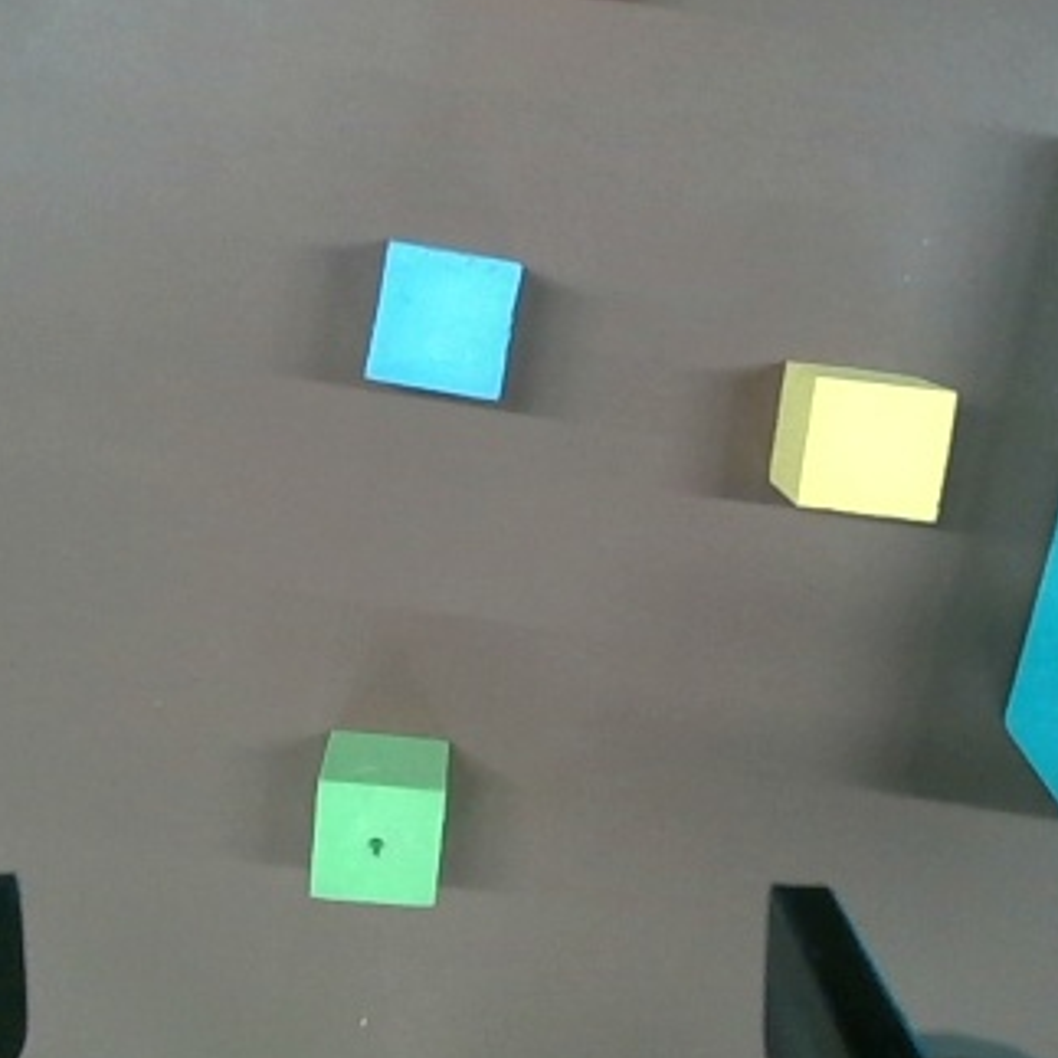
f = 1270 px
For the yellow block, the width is 75 mm.
